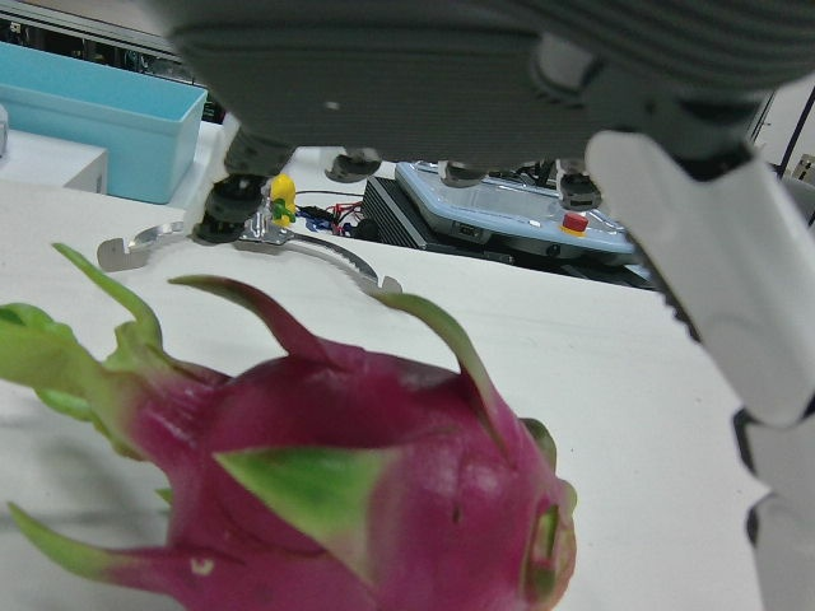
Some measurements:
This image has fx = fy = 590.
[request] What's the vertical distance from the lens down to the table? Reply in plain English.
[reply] It's 19.3cm up.
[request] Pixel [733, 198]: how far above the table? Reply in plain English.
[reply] It's 18.3cm up.
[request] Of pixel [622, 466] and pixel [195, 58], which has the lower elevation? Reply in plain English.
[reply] Pixel [622, 466] is lower.
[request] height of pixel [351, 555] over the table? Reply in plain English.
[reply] It's 8.7cm up.
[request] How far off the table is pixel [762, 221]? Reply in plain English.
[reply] It's 18.2cm up.
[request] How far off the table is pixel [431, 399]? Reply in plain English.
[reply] It's 9.8cm up.
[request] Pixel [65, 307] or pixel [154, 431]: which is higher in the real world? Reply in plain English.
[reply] It's pixel [154, 431].
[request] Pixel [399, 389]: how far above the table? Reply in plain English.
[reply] It's 9.9cm up.
